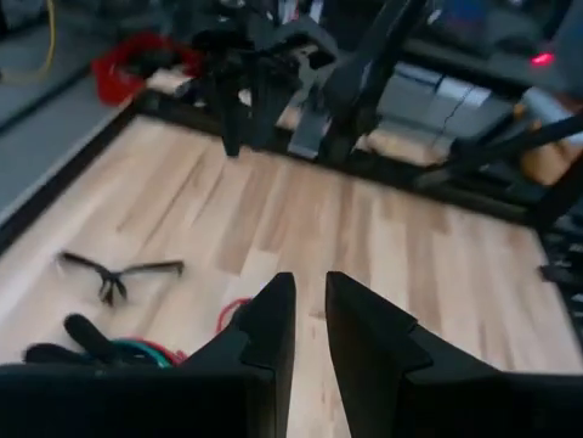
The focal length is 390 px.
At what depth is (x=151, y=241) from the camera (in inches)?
19.75

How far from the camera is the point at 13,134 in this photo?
188.2cm

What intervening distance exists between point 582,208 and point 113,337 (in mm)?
806

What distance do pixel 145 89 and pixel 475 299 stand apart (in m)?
0.67

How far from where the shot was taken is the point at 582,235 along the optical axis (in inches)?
27.40

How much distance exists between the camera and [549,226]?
27.29 inches

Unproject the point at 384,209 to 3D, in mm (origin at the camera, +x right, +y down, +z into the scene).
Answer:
(150, -15, 655)

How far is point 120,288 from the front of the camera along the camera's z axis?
419 mm

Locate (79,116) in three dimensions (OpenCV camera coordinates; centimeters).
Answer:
(-118.1, -57.2, 210.4)

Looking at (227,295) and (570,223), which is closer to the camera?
(227,295)

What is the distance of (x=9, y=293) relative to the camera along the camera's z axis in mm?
405

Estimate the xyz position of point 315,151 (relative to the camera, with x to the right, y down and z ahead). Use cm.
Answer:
(4.0, -11.7, 68.9)

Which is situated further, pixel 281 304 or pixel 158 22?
pixel 158 22

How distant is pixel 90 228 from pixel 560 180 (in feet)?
2.32

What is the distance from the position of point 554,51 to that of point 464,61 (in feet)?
0.90

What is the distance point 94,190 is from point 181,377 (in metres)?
0.58

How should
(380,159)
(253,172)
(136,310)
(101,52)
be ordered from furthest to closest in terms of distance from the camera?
(101,52) → (380,159) → (253,172) → (136,310)

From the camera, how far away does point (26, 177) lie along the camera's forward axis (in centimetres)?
170.0

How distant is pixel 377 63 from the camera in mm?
580

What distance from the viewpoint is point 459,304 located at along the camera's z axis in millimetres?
543

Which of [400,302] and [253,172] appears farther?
[253,172]

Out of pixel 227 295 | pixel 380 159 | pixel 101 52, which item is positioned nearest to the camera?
pixel 227 295

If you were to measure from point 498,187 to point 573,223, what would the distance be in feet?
0.43
